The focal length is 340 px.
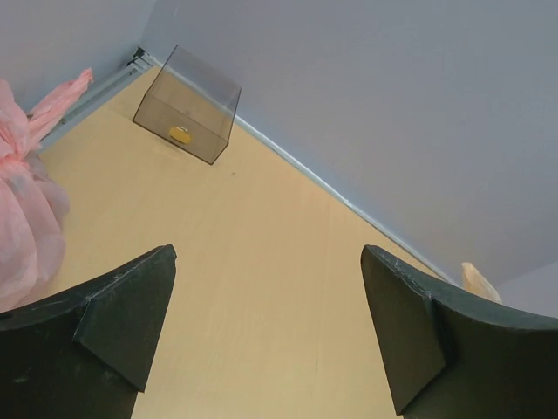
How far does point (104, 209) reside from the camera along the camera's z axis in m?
0.467

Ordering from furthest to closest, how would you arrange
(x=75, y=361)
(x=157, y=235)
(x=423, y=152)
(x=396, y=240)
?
(x=396, y=240), (x=423, y=152), (x=157, y=235), (x=75, y=361)

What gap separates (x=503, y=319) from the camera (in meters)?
0.069

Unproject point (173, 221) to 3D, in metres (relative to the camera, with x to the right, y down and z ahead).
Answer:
(-0.168, 0.011, 0.527)

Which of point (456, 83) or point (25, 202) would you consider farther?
point (456, 83)

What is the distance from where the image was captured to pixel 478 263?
39.20 inches

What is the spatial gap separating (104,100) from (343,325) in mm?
578

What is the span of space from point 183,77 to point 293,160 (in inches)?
12.29

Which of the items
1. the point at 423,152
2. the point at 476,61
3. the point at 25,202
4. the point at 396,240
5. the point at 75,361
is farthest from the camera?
the point at 396,240

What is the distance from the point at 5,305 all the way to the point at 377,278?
32.5 cm

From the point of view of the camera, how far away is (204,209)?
22.85 inches

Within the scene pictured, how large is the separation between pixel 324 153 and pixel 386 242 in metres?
0.294

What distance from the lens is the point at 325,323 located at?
1.988 ft

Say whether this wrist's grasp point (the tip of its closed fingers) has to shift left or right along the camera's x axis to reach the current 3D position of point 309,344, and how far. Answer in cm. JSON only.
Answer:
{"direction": "right", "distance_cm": 5.1}

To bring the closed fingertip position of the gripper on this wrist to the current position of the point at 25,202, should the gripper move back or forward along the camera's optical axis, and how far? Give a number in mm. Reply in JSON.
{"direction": "forward", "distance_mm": 158}

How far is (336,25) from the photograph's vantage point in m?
0.652

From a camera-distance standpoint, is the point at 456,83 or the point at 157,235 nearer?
the point at 157,235

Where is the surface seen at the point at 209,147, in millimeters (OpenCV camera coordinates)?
(-134, -123, 634)

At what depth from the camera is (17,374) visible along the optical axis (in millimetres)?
61

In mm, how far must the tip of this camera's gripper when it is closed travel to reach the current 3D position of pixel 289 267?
486

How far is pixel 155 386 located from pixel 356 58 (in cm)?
66.2

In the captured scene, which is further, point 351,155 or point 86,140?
point 351,155

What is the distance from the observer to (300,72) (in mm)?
726

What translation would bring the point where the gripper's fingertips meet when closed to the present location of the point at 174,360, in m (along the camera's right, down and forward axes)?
(-0.125, 0.163, 0.265)

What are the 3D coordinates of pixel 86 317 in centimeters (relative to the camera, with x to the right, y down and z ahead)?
(-4.8, 2.5, 8.3)

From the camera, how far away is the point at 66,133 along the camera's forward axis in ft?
1.630

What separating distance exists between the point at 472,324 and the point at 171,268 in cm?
11.9
